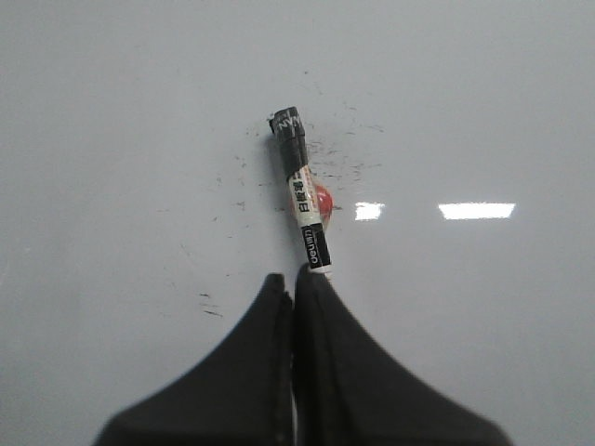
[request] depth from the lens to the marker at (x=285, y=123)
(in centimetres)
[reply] 29.9 centimetres
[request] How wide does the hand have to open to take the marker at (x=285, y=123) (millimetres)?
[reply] 16 millimetres
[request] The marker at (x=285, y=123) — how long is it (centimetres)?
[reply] 11.6 centimetres
